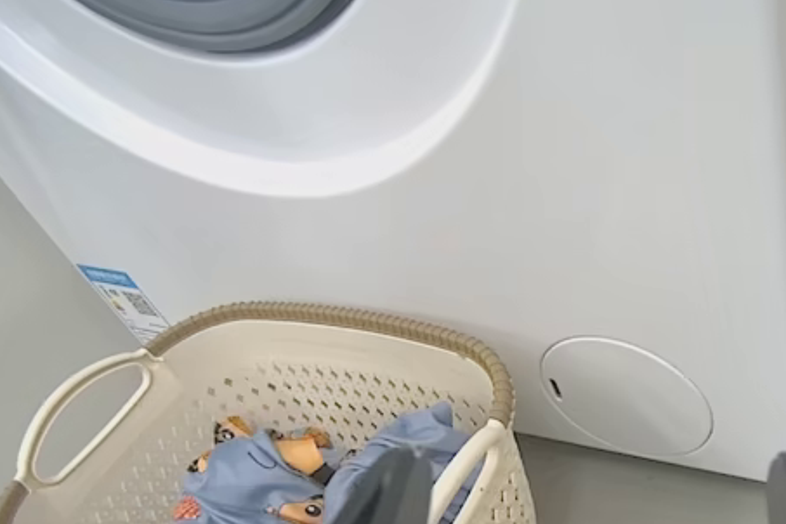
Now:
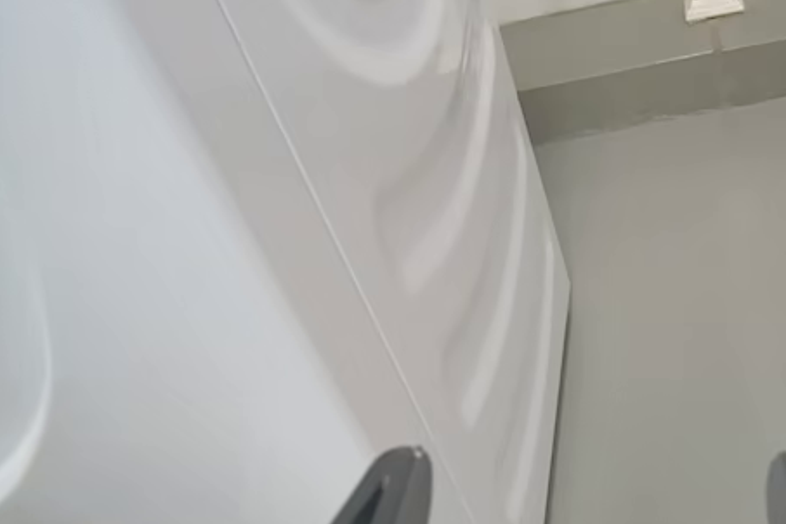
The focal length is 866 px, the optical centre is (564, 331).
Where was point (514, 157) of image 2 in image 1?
out of view
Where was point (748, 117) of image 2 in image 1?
out of view
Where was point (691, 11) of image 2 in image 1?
out of view
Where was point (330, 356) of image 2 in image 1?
out of view
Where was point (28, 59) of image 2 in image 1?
out of view
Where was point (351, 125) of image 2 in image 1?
out of view
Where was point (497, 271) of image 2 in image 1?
out of view
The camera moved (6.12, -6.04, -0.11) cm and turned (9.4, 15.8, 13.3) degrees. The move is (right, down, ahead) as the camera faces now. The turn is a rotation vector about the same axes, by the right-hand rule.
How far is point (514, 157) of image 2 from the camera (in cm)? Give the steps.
In image 1: out of view, so can't triangulate
Depth by eye: about 64.2 cm
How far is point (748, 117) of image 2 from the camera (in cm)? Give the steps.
In image 1: out of view, so can't triangulate
Depth by eye: about 99.5 cm
